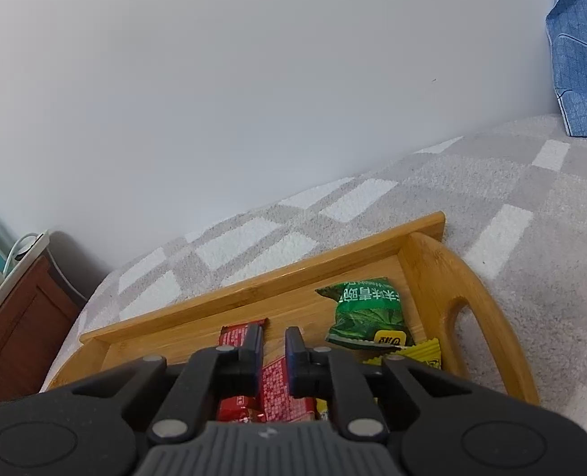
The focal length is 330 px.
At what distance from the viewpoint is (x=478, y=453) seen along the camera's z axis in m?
0.04

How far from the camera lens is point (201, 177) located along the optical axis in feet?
1.57

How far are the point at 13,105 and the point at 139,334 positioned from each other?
0.46 metres

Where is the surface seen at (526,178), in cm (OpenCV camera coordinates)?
(22.4, -5.9, 26.2)

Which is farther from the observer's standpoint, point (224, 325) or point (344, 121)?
point (344, 121)

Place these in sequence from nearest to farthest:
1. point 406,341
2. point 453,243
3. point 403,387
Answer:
point 403,387 < point 406,341 < point 453,243

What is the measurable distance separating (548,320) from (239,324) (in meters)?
0.22

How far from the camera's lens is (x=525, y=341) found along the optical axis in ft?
0.49

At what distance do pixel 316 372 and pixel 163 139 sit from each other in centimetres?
43.9

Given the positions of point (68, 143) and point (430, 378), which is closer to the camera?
point (430, 378)

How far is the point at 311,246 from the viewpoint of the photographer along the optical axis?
320 millimetres

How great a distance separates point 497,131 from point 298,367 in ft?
1.39

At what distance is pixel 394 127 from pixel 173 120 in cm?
30.4

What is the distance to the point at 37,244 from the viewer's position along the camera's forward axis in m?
0.47

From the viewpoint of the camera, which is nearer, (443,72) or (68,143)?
(443,72)

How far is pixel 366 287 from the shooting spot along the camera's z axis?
7.20 inches

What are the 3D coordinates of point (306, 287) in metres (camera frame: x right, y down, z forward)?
(0.010, 0.037, 0.250)

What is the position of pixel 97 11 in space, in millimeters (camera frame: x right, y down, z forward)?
(-259, -318, 322)

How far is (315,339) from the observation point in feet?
0.69

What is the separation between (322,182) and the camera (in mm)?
482

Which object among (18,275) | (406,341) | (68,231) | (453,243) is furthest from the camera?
(68,231)

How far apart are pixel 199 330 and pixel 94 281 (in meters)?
0.48

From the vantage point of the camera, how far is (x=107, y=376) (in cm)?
7.2
